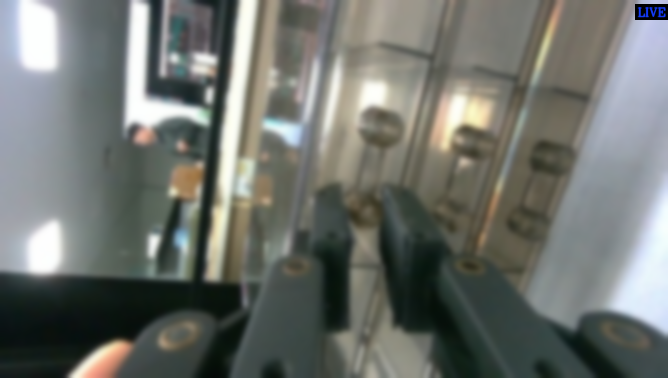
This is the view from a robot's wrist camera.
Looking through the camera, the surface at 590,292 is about twelve centimetres away.
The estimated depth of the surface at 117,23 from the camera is three hundred eight centimetres.
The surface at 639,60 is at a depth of twelve centimetres.
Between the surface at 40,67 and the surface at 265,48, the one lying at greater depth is the surface at 40,67.
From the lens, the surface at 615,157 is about twelve centimetres away.
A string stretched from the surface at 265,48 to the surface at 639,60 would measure one hundred forty-two centimetres.
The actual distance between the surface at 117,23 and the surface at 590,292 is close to three hundred ninety-two centimetres.
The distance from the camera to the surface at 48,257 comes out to two hundred ninety-five centimetres.
